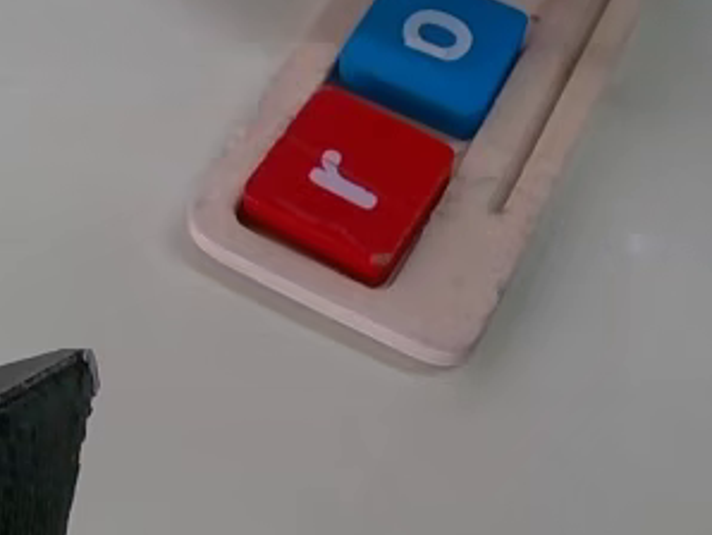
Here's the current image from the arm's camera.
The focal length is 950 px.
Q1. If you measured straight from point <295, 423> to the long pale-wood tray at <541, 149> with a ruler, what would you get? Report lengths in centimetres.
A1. 7.6 cm

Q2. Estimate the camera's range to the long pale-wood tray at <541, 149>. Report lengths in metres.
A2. 0.193 m

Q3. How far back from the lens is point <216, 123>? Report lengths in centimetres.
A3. 19.1 cm

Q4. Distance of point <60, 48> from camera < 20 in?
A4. yes

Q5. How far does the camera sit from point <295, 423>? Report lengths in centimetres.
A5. 16.2 cm

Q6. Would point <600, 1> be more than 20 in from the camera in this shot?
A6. no

